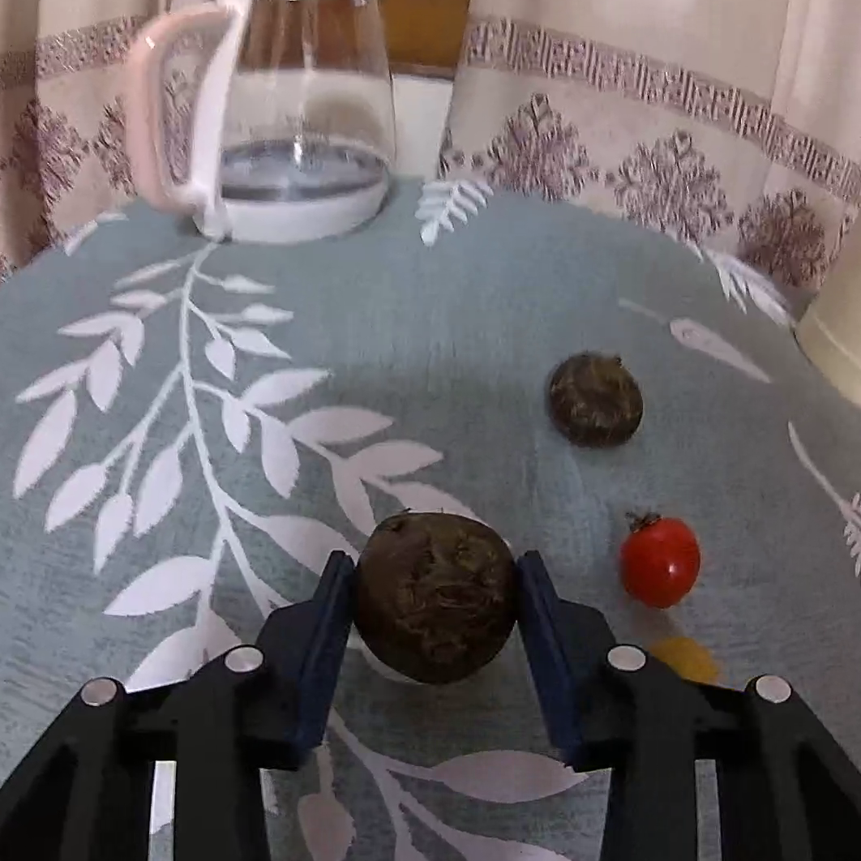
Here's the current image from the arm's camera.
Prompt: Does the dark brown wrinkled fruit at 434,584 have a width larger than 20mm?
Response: yes

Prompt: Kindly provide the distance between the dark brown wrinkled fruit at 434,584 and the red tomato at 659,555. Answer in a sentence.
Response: Measured in 3D, the distance from the dark brown wrinkled fruit at 434,584 to the red tomato at 659,555 is 80mm.

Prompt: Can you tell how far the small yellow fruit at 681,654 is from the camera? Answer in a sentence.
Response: The small yellow fruit at 681,654 is at a depth of 118mm.

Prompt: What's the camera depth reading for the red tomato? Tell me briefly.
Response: The red tomato lies at roughly 142mm from the camera.

